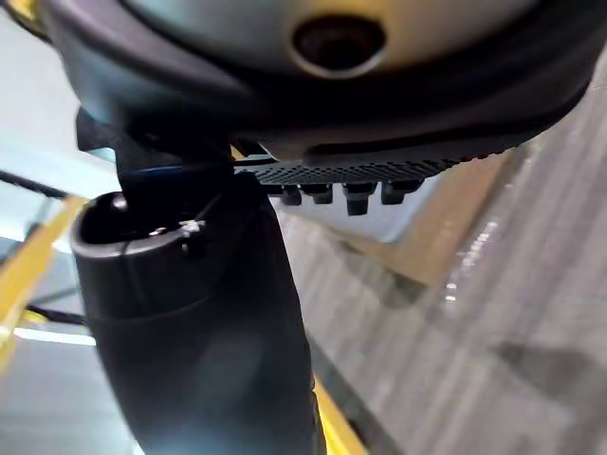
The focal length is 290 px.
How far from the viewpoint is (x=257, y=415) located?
7.0 centimetres

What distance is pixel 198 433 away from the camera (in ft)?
0.214

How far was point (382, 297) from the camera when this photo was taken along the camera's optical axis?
879mm

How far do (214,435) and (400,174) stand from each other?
0.080 m

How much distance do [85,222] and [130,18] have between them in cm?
3.8

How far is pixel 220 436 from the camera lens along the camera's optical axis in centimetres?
6.7

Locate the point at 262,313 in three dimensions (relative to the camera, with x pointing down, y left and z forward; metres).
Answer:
(0.018, 0.011, 0.065)

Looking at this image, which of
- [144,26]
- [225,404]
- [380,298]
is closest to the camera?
[144,26]

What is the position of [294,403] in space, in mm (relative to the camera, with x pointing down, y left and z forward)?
(47, 4, 78)

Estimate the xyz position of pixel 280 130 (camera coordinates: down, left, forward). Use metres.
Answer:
(-0.019, 0.005, 0.054)

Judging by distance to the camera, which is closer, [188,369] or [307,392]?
[188,369]

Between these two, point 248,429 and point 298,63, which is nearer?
point 298,63

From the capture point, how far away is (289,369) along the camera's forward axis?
2.89 inches

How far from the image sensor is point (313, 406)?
0.095 meters

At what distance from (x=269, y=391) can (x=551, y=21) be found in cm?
8.9

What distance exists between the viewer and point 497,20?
0.042 m

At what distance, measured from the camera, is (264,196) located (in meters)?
0.069

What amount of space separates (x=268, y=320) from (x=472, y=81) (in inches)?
2.46

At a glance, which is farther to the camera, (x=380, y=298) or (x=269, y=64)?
(x=380, y=298)

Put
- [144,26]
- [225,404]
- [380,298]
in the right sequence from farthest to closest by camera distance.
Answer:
[380,298]
[225,404]
[144,26]

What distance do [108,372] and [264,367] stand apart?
33 millimetres

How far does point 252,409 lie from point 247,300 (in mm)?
29

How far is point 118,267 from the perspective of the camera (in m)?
0.050
